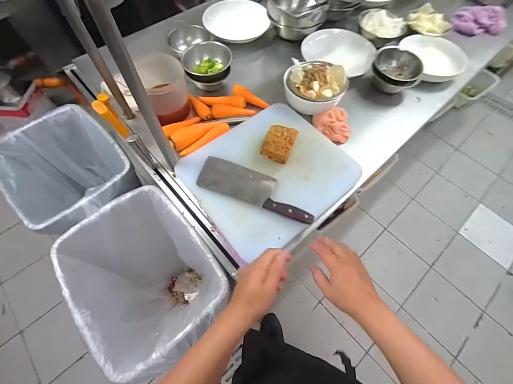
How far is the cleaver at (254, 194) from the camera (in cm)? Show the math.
Edge pixels: (198, 176), (314, 216)
True size ~ 30.1 cm
Size in the image = sqrt((314 - 198)**2 + (216 - 176)**2) = 123 px
Focal length ~ 240 px
Distance from the camera = focal length * true size / size in the image = 240 * 30.1 / 123 = 58.7 cm
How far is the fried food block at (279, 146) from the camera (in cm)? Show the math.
Edge pixels: (285, 126), (271, 160)
True size ~ 9.7 cm
Size in the image = sqrt((285 - 271)**2 + (160 - 126)**2) = 37 px
Distance from the camera = focal length * true size / size in the image = 240 * 9.7 / 37 = 62.9 cm
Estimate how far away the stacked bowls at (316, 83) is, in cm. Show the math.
Edge pixels: (283, 84), (348, 84)
True size ~ 20.0 cm
Size in the image = 348 - 283 = 65 px
Distance from the camera = focal length * true size / size in the image = 240 * 20.0 / 65 = 73.8 cm
